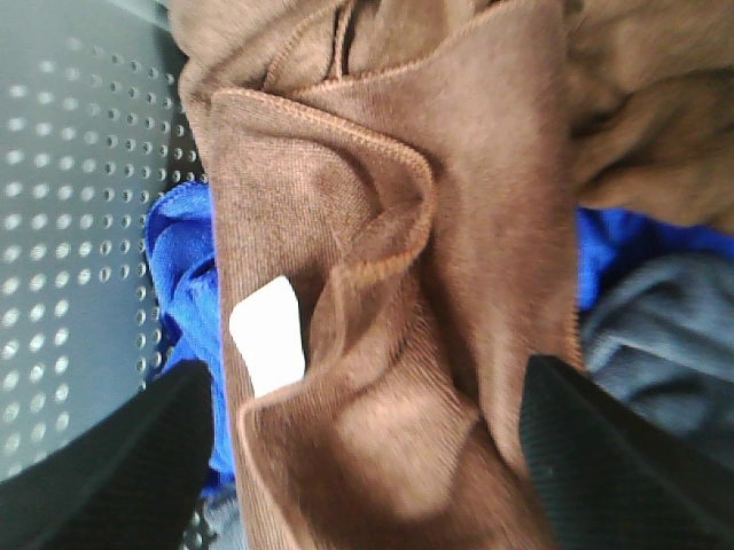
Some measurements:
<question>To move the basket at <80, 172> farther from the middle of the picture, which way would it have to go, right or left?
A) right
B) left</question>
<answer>B)</answer>
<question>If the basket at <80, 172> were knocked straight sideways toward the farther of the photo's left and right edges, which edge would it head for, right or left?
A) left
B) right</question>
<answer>B)</answer>
